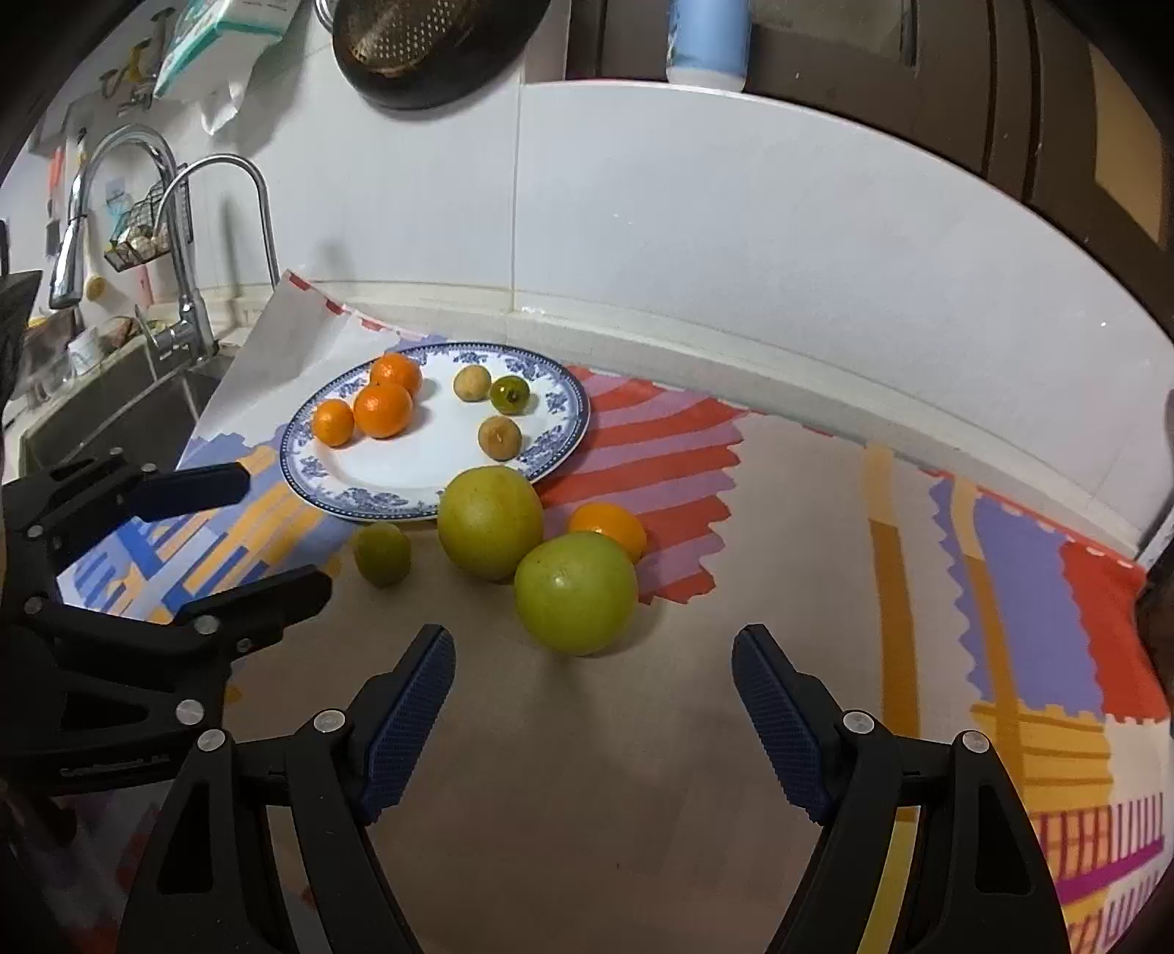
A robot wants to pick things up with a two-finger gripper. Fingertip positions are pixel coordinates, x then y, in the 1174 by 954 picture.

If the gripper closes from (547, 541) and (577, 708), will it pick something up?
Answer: Yes

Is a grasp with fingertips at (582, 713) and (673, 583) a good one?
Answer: No

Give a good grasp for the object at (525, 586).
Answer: [[500, 629], [649, 617]]

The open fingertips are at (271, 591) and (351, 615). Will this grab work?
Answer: No

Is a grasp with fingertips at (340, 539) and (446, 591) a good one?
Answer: Yes

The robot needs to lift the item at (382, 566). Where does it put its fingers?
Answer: [[342, 583], [434, 547]]

